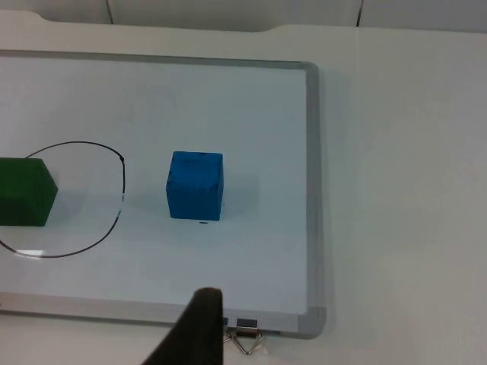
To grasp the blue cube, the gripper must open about 5.4 cm.
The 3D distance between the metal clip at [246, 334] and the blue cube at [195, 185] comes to 14.0 cm.
